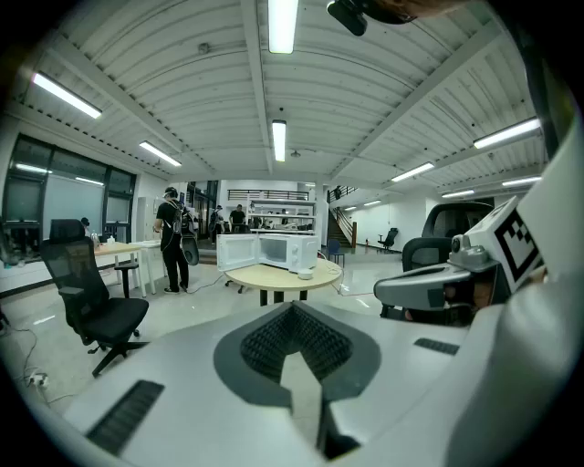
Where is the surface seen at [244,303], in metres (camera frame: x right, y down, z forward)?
(-0.693, 1.023, 1.847)

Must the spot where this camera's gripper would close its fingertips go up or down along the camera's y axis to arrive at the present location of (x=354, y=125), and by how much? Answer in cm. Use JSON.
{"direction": "up", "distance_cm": 199.1}

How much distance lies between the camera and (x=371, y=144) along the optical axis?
7.193 feet

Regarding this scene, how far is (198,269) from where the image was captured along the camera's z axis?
9.781ft

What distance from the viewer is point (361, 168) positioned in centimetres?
357.2

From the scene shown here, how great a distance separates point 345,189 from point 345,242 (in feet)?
7.495

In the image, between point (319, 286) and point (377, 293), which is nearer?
point (377, 293)

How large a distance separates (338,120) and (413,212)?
4.501 m

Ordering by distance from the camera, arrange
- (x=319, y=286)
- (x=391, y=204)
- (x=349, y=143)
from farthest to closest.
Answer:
(x=391, y=204) > (x=349, y=143) > (x=319, y=286)

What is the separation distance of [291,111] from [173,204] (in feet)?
7.620

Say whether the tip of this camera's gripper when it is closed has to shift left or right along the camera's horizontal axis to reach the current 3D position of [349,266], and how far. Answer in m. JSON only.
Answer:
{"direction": "right", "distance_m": 1.798}

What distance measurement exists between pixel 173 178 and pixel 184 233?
3.606m

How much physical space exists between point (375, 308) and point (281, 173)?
168.01 inches

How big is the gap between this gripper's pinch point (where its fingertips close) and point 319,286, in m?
0.751

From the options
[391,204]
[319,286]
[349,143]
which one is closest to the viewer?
[319,286]

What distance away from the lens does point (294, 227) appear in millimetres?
4030

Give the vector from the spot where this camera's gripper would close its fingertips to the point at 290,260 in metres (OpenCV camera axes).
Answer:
(-0.013, 0.133, 0.845)

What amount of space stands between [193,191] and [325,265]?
605.7 centimetres

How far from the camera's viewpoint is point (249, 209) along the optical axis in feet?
12.245

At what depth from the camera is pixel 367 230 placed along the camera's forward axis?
237.08 inches

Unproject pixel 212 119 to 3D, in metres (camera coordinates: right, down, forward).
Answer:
(-1.380, -1.995, 1.798)

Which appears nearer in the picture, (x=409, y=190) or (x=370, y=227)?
(x=409, y=190)

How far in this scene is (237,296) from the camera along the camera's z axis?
2.020 m

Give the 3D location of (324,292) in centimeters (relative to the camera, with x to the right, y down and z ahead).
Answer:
(59.7, 105.7, 234.3)

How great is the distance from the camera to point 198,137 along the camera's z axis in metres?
2.205

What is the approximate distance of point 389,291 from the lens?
12.3 centimetres

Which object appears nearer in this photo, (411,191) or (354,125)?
(354,125)
